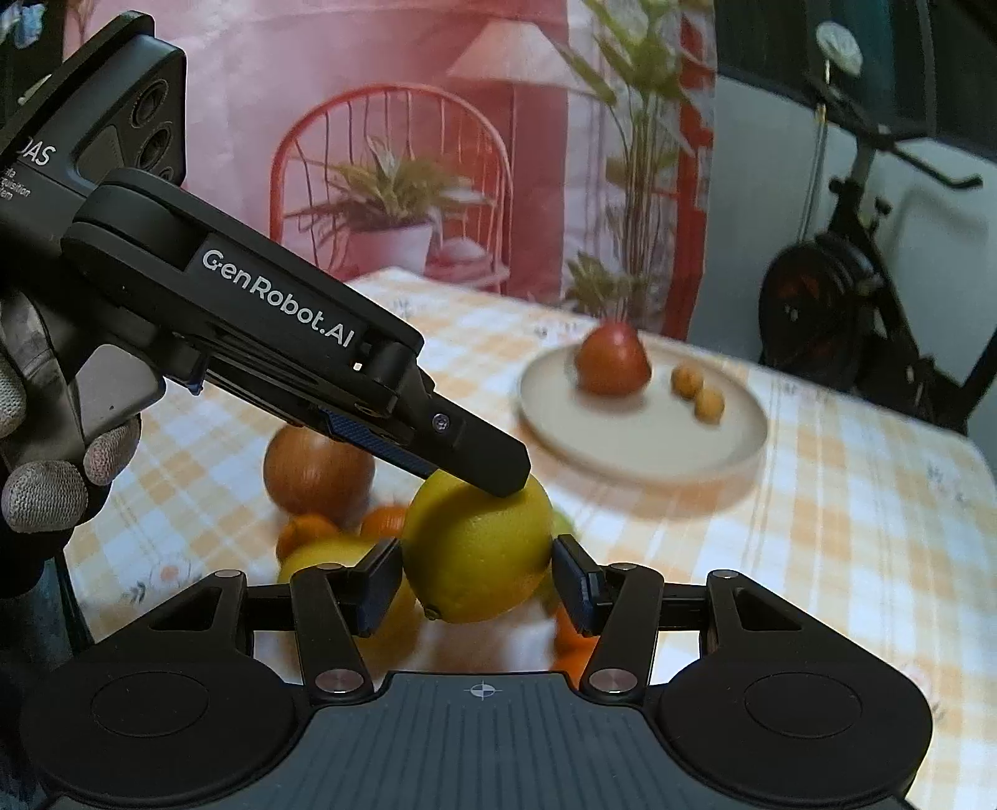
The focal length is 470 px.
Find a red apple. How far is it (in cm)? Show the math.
Location: (614, 362)
Endpoints: (575, 364), (647, 354)
Span in the image = √((647 - 575)² + (364 - 354)²) = 73 px
True span ≈ 5.7 cm
Depth = focal length · true span / span in the image = 470 · 5.7 / 73 = 36.7 cm
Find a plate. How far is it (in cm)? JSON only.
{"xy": [655, 455], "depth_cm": 31.2}
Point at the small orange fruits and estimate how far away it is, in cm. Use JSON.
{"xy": [687, 381], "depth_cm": 36.0}
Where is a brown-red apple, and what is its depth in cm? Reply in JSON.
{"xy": [315, 468], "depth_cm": 24.2}
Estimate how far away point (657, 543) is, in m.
0.251
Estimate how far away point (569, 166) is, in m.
0.748
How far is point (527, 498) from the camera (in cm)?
14.3
